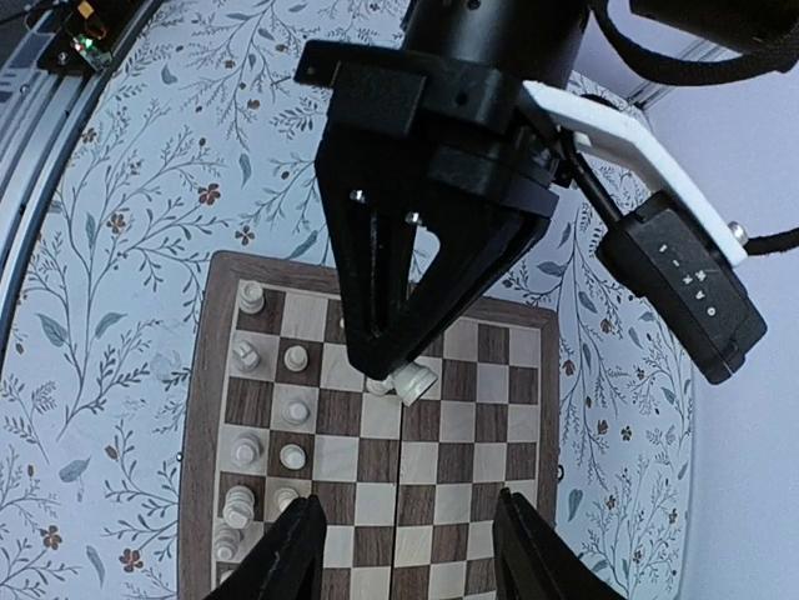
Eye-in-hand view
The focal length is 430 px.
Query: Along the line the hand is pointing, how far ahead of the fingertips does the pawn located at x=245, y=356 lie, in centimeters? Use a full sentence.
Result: Only counting the approach direction, the pawn located at x=245, y=356 is forward of the fingertip plane by 15.5 cm.
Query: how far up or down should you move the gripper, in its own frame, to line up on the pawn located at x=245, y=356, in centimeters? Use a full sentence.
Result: In the gripper frame, the vertical correction needed to align with the pawn located at x=245, y=356 is 5.7 cm down.
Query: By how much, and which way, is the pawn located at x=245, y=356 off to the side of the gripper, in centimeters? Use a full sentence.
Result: The side offset from the fingertips to the pawn located at x=245, y=356 works out to 10.0 cm to the left.
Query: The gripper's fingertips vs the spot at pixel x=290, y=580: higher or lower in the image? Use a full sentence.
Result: In the image, the gripper's fingertips appear higher than the spot at pixel x=290, y=580.
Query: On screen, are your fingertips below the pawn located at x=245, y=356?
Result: Yes.
